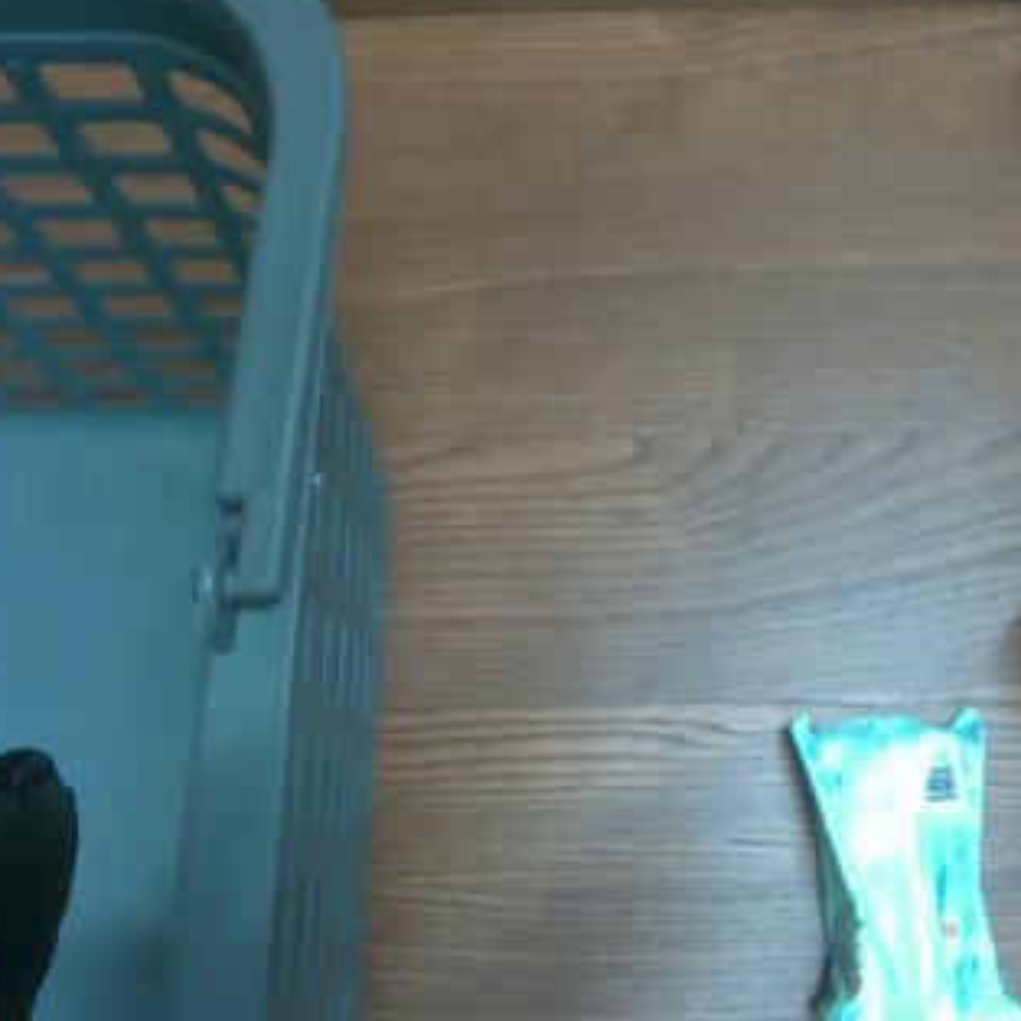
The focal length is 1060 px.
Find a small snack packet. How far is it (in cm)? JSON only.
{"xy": [888, 764], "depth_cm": 42.6}
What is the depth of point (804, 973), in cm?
42.1
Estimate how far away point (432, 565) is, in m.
0.478
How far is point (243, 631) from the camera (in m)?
0.214
